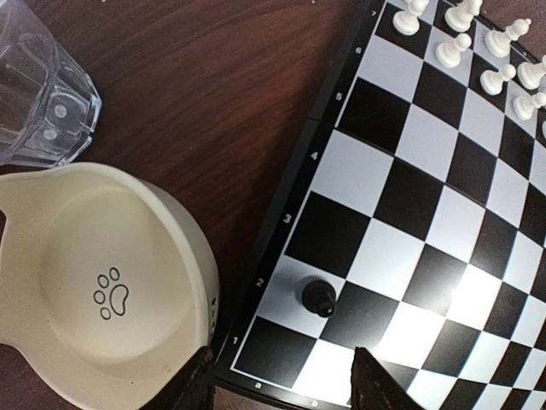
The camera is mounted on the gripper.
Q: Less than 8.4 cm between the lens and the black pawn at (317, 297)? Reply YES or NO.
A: NO
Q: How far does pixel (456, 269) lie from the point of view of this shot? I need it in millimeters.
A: 131 mm
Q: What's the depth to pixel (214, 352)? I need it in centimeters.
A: 12.7 cm
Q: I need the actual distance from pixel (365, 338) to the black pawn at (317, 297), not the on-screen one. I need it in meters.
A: 0.037 m
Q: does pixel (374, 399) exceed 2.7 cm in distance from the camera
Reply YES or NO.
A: YES
